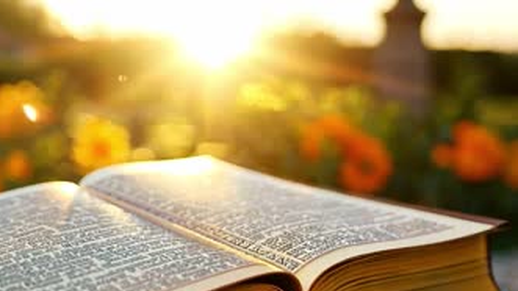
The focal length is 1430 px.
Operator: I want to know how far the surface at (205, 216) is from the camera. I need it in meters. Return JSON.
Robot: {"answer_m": 0.773}
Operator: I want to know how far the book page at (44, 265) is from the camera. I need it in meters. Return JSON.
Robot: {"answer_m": 0.715}
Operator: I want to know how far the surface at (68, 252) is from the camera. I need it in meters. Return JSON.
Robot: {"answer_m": 0.724}
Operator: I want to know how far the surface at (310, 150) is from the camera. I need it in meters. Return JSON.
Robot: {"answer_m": 1.266}
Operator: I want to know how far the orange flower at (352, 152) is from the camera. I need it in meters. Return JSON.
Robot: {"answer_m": 1.253}
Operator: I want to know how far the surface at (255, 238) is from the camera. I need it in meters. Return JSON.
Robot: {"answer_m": 0.751}
